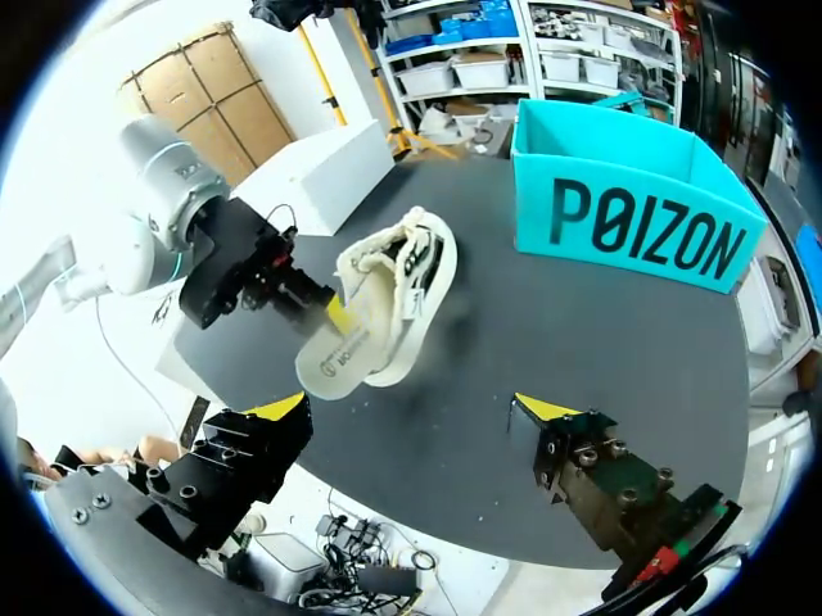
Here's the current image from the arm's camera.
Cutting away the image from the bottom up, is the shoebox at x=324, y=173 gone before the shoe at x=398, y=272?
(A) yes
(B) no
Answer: B
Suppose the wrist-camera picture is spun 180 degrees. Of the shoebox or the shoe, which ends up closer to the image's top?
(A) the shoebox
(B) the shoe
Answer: B
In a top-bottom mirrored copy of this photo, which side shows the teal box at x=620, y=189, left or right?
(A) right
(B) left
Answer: A
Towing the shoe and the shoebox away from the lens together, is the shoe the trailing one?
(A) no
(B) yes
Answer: B
